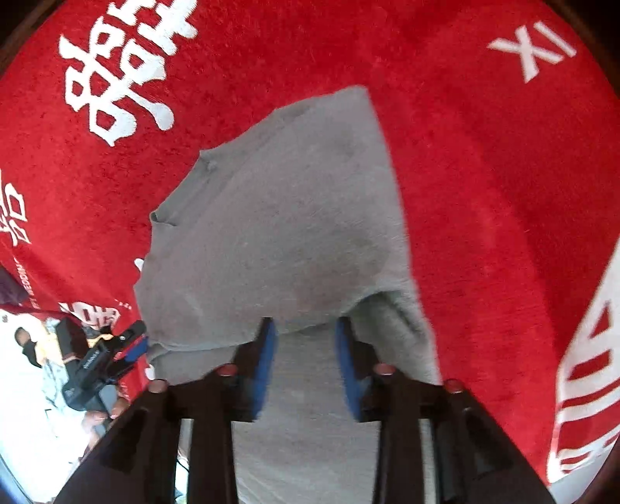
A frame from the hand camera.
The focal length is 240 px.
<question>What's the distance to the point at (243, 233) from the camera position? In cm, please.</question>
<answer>17.9 centimetres</answer>
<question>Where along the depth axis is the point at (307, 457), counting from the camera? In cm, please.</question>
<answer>13.6 centimetres</answer>
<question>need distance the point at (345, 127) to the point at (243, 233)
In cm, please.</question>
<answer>11.4 centimetres</answer>
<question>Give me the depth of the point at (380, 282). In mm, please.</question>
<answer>135 millimetres</answer>
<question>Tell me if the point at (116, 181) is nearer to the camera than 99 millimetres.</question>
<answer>No</answer>
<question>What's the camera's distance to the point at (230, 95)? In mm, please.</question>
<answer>185 millimetres</answer>
